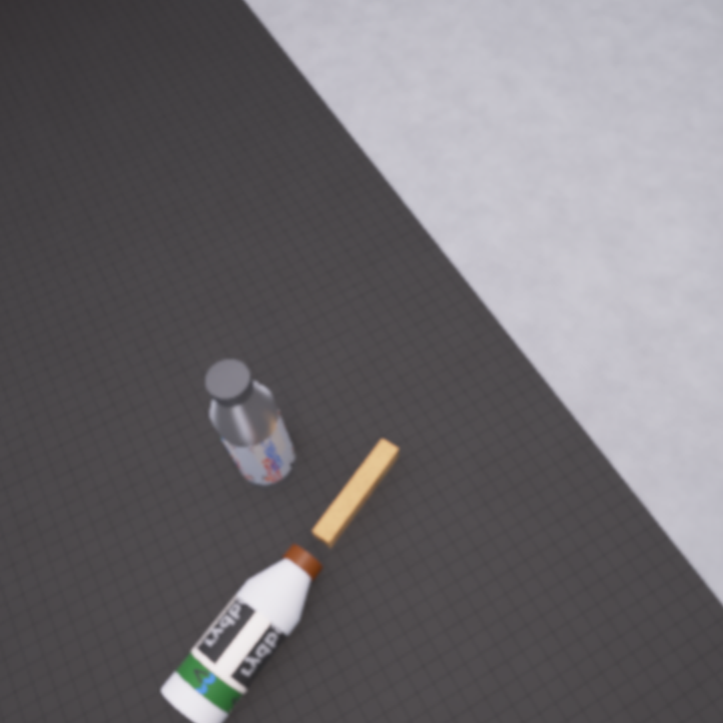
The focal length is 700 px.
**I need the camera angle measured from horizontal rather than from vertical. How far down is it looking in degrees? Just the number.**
59

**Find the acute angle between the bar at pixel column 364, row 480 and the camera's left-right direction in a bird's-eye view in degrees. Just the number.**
54

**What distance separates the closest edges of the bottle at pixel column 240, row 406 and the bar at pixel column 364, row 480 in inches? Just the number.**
1.9

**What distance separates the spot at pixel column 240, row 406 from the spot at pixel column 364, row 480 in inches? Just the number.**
5.5

